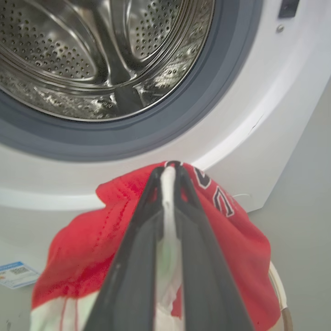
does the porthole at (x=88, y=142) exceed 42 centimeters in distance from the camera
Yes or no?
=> no
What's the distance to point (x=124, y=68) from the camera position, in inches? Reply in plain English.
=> In this image, the depth of point (x=124, y=68) is roughly 24.8 inches.
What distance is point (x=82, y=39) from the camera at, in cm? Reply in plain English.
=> The z-distance from the camera to point (x=82, y=39) is 55.0 centimeters.
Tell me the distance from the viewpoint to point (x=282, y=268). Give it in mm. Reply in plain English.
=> The estimated depth of point (x=282, y=268) from the camera is 506 millimeters.
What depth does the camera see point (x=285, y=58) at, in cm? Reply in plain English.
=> The estimated depth of point (x=285, y=58) from the camera is 28.4 centimeters.
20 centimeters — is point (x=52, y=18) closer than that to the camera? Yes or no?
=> no
